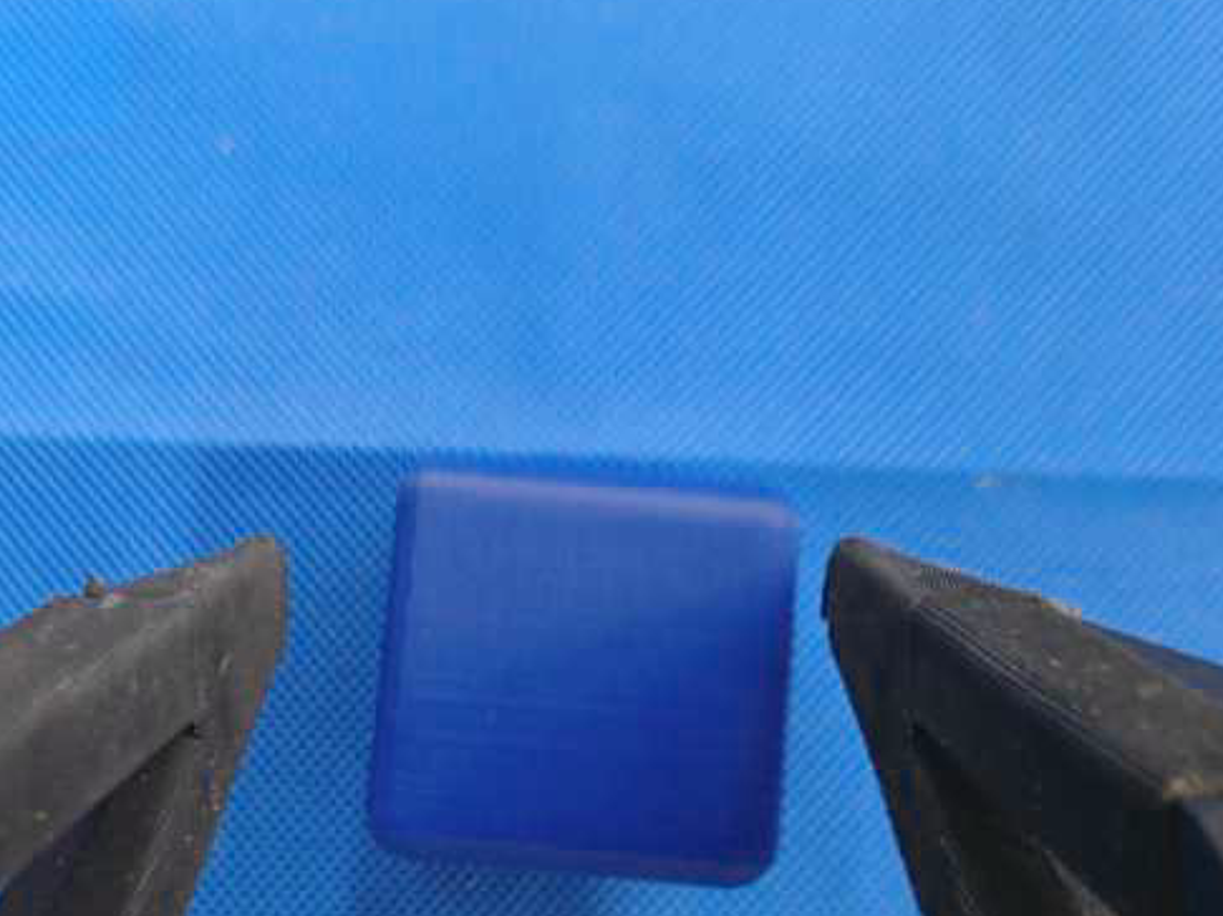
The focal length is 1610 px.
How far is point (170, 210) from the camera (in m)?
0.212
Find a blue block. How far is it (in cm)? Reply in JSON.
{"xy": [583, 702], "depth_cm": 16.3}
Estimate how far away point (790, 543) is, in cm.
16.9
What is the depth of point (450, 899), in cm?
20.1
